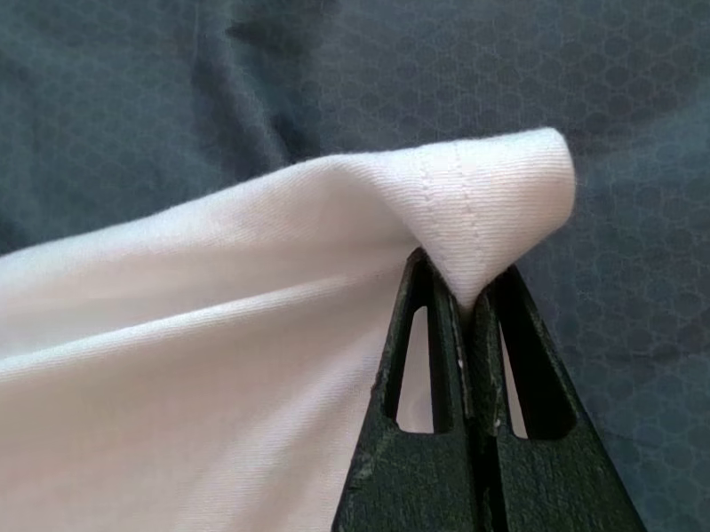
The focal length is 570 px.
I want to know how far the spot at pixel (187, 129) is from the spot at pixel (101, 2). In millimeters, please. Approximately 65 mm
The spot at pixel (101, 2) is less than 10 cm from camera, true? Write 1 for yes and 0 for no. 0
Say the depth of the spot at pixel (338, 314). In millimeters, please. Approximately 144 mm
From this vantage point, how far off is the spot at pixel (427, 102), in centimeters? Approximately 18.1 cm
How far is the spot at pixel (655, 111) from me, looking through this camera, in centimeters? Approximately 16.2 cm
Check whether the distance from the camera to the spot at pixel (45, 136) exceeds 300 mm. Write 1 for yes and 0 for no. 0
